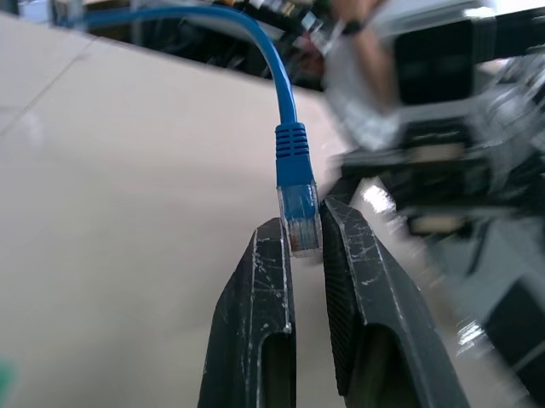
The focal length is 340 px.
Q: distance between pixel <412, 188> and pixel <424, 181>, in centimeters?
0.7cm
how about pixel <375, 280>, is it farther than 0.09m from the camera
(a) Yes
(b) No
(b) No
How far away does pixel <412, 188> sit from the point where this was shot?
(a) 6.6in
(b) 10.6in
(a) 6.6in
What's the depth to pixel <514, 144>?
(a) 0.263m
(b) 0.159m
(b) 0.159m
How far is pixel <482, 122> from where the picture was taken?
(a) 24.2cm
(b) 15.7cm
(b) 15.7cm
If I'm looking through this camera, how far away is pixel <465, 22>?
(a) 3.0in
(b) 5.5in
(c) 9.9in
(b) 5.5in
